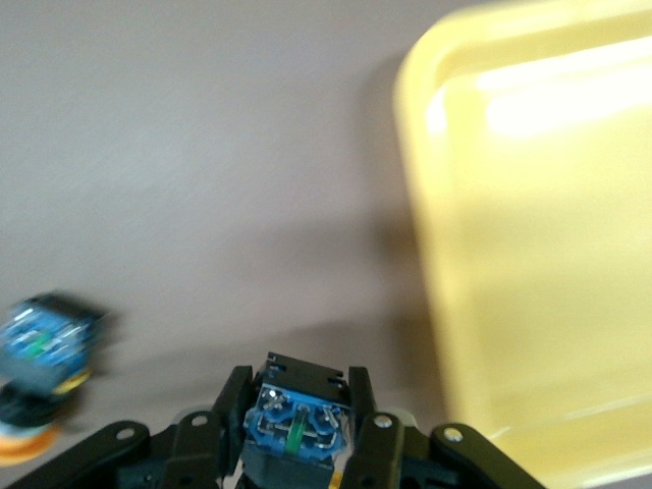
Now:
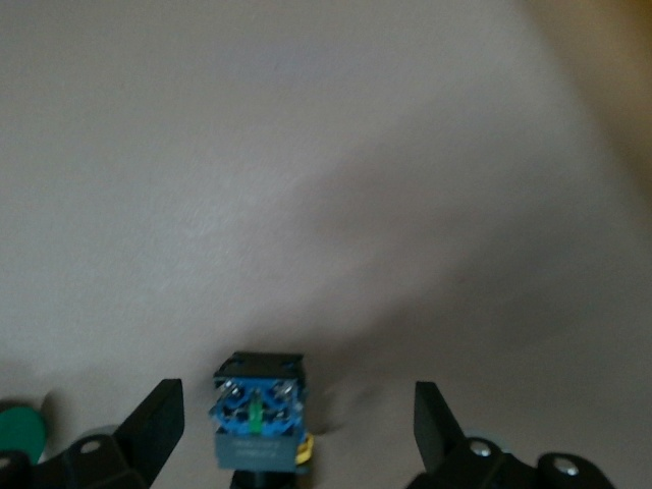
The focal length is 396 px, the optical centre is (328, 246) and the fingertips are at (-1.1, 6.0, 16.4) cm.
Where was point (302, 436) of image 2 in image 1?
[73, 372]
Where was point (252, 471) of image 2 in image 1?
[14, 389]
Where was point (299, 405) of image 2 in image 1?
[79, 348]
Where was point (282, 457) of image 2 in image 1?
[41, 385]
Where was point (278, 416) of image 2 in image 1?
[55, 351]
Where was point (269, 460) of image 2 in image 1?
[29, 385]
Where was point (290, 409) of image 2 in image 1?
[70, 348]
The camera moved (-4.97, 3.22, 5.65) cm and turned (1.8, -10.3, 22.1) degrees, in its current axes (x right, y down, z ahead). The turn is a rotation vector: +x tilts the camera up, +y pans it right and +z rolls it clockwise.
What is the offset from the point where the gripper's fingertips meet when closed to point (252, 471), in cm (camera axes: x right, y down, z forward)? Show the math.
In image 1: (14, 389)
Lens distortion: small
With the camera's turn undone = (14, 389) rotated by (-1.8, 10.3, -22.1) degrees = (180, 474)
Shift in x = 180 - 252 = -72 px
Pixels from centre = 180 - 328 = -148 px
Depth = (focal length * move right - pixels from centre * move ahead) / shift = (396 * (-4.97) - (-148) * 5.65) / (-72) = (-1968.12 - (-836.2)) / (-72) = -1131.92 / (-72) = 15.7 cm
Right of the camera = (x - centre x) * depth / focal length = (252 - 328) * 15.7 / 396 = -3.0 cm
Down from the camera = (y - centre y) * depth / focal length = (471 - 246) * 15.7 / 396 = 8.9 cm
Offset = (right, down, depth) - fingertips = (-3.0, 8.9, 15.7) - (-1.1, 6.0, 16.4) = (-1.9, 2.9, -0.7) cm
If I closed now, would that point be between the fingertips? no
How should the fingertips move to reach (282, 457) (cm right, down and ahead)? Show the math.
In image 1: (41, 385)
Lens distortion: small
With the camera's turn undone = (41, 385) rotated by (-1.8, 10.3, -22.1) degrees = (200, 463)
Shift in x = 200 - 282 = -82 px
Pixels from centre = 200 - 328 = -128 px
Depth = (focal length * move right - pixels from centre * move ahead) / shift = (396 * (-4.97) - (-128) * 5.65) / (-82) = (-1968.12 - (-723.2)) / (-82) = -1244.92 / (-82) = 15.2 cm
Right of the camera = (x - centre x) * depth / focal length = (282 - 328) * 15.2 / 396 = -1.8 cm
Down from the camera = (y - centre y) * depth / focal length = (457 - 246) * 15.2 / 396 = 8.1 cm
Offset = (right, down, depth) - fingertips = (-1.8, 8.1, 15.2) - (-1.1, 6.0, 16.4) = (-0.7, 2.1, -1.2) cm
If I closed now, would that point be between the fingertips? no
